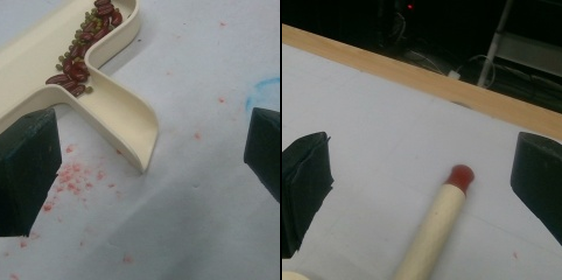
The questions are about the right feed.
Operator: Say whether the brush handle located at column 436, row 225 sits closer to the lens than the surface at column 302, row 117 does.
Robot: Yep
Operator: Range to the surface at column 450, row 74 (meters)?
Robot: Approximately 1.715 m
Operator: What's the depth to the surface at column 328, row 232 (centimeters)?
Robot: Approximately 19.1 cm
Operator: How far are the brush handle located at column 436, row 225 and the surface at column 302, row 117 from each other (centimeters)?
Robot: Approximately 19.8 cm
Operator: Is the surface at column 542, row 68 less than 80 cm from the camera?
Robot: Nope
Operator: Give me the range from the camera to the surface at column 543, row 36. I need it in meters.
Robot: Approximately 1.413 m
